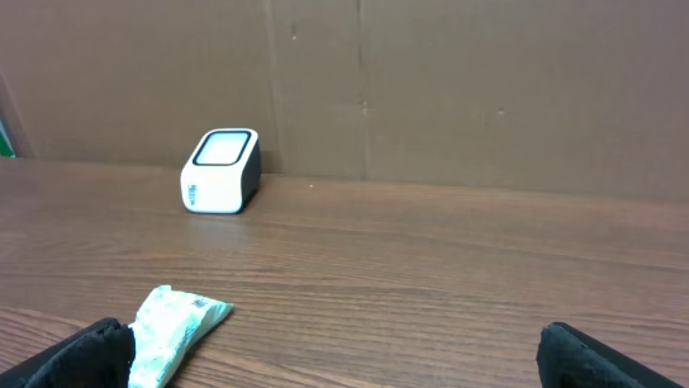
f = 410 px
> Sideways adjustment for the teal packet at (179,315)? No need to be exact. Say it as you would aloud.
left one hundred forty millimetres
> How much does the wrist need to advance for the fingertips to be even with the teal packet? No need to be exact. Say it as you would aloud.
one hundred ninety-nine millimetres
